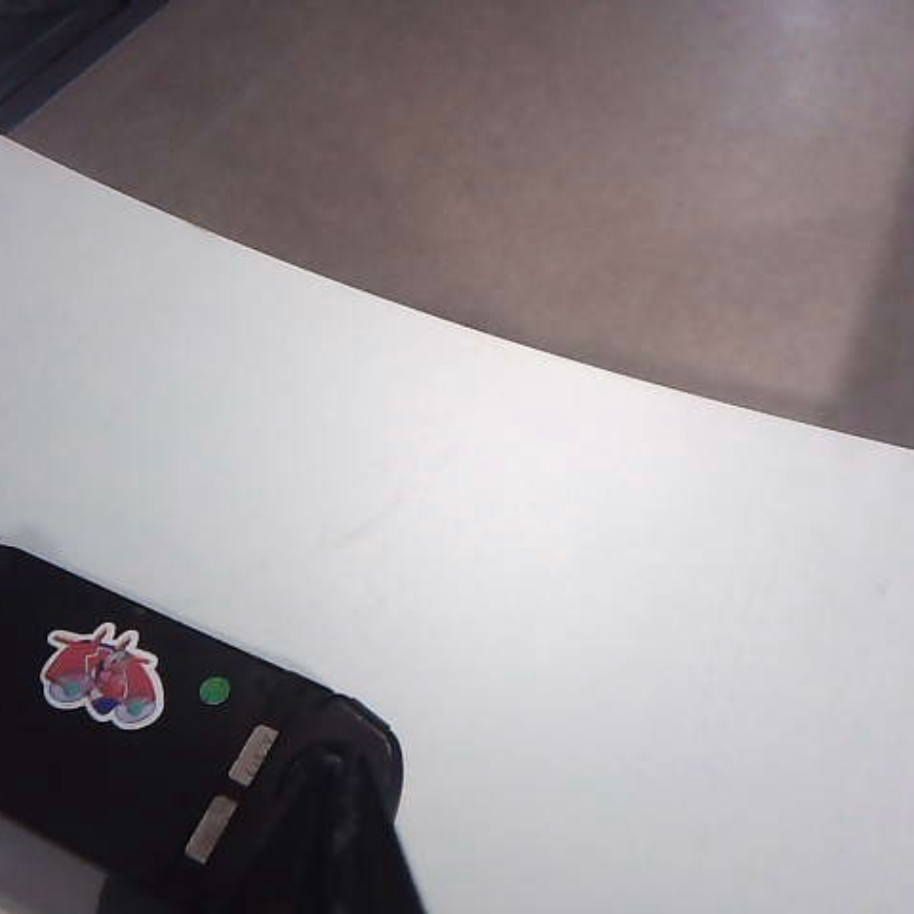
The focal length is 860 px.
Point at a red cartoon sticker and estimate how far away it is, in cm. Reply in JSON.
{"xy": [98, 671], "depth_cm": 30.3}
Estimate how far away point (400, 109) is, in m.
1.795
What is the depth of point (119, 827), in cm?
27.4
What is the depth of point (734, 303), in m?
1.520
